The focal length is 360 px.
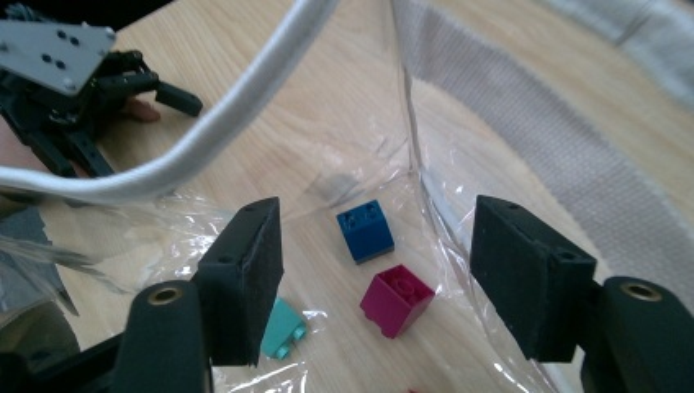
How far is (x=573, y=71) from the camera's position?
315 millimetres

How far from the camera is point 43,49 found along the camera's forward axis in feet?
0.723

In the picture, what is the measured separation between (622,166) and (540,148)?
2.5cm

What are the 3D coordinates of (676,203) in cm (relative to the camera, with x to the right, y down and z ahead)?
(23.7, 0.5, 25.4)

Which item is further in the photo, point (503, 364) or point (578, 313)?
point (503, 364)

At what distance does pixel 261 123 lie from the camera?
33.6cm

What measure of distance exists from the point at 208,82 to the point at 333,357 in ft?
0.962

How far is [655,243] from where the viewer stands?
0.104 metres

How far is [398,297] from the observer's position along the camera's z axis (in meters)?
0.219

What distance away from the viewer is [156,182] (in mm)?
79

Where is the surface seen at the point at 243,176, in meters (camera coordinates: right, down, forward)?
(-0.091, -0.018, 0.312)

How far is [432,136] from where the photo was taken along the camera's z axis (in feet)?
0.999

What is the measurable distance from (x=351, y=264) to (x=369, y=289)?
0.121ft

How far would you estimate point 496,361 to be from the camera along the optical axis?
224 millimetres

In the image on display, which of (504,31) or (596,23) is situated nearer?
(596,23)

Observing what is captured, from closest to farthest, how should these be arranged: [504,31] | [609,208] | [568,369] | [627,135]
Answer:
1. [609,208]
2. [568,369]
3. [627,135]
4. [504,31]

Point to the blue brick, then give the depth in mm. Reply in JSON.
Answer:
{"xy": [365, 230], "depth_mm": 244}

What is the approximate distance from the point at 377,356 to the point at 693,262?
0.181 meters
